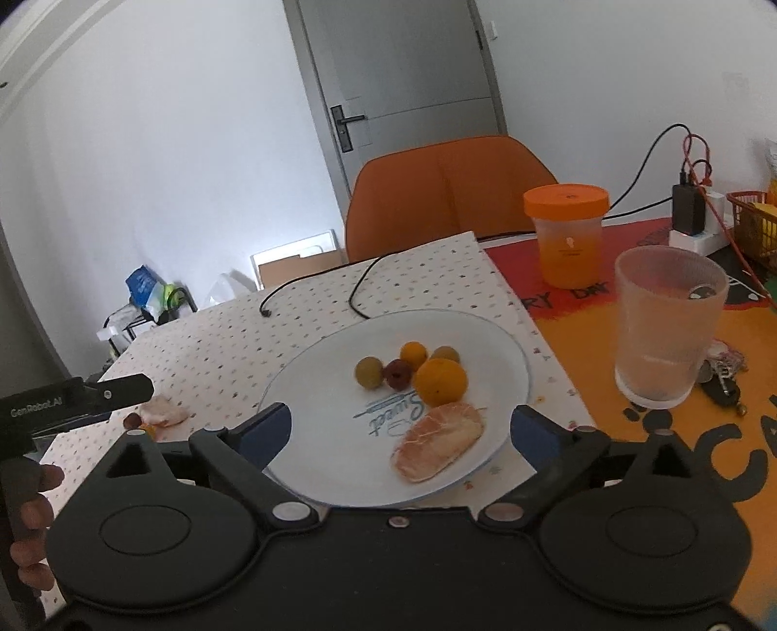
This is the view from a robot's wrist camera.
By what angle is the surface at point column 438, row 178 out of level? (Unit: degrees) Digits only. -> 65
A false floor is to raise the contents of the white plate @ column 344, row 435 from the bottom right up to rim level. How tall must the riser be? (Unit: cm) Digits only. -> 3.3
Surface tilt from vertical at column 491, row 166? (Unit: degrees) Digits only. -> 26
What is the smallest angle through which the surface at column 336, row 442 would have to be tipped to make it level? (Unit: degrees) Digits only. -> 7
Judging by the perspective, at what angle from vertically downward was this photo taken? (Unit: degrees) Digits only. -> 61
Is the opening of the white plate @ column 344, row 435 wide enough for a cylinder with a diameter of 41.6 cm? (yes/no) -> No.
